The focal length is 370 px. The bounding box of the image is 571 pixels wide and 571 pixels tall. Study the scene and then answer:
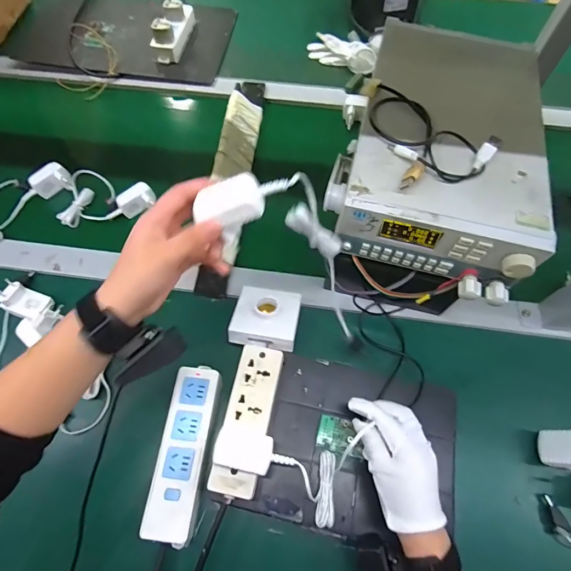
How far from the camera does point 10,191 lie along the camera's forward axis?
25.42 inches

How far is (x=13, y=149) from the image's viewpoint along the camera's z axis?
2.670 feet

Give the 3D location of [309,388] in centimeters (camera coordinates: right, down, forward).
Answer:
(3.1, 13.5, 48.4)

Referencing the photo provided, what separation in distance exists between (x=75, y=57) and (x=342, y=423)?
35.94 inches

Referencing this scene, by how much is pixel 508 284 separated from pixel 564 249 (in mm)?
382

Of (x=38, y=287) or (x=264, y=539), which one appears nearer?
(x=264, y=539)

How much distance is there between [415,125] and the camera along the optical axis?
0.43 metres

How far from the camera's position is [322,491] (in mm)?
418

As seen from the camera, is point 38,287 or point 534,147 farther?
point 38,287

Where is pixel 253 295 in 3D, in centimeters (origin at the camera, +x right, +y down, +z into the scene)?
(-4.5, 1.4, 52.5)

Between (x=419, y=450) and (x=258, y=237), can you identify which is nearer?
(x=419, y=450)

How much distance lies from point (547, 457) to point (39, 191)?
852mm

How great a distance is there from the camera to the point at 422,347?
74.7 centimetres

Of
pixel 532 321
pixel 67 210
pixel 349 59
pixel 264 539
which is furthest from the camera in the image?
pixel 349 59

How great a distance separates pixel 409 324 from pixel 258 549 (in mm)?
506

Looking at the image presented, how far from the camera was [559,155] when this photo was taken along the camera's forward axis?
28.56 inches

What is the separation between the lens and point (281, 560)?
423 millimetres

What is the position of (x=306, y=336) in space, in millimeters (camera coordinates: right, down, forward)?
(29, 72, 522)

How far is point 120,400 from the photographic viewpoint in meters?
0.48

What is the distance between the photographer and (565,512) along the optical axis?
445 millimetres

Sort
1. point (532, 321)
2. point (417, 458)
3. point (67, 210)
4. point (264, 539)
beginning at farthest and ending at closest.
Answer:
point (67, 210), point (532, 321), point (264, 539), point (417, 458)

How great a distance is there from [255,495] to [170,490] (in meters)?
0.10

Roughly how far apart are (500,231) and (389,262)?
4.70 inches
